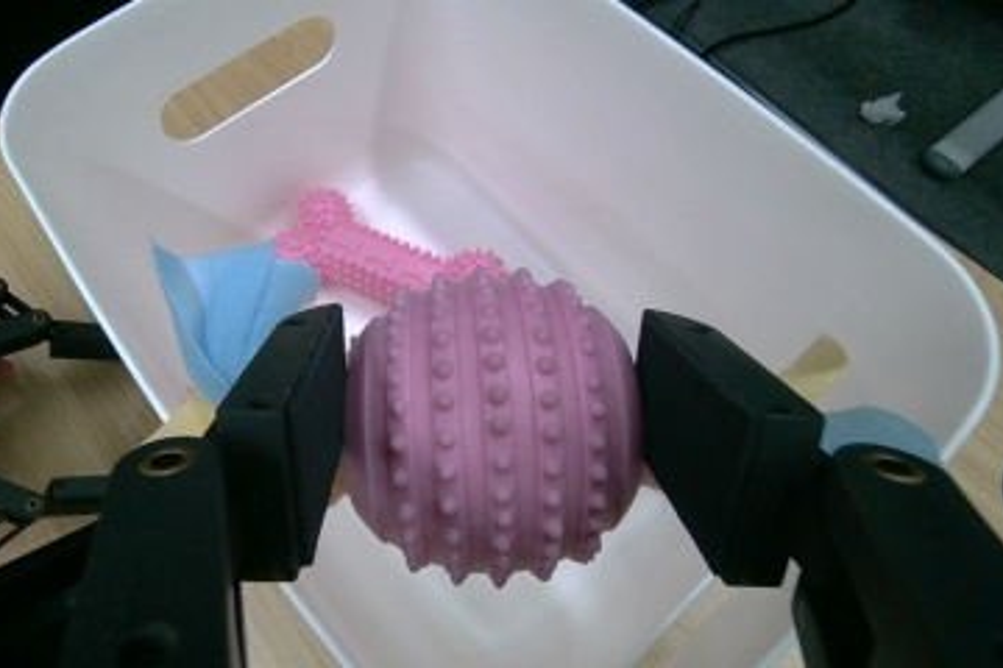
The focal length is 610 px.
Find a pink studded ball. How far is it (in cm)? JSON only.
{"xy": [494, 416], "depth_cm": 9.0}
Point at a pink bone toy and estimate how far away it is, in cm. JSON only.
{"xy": [374, 257], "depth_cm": 29.1}
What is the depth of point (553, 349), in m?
0.096
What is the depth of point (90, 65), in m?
0.201
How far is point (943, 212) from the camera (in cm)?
108.9
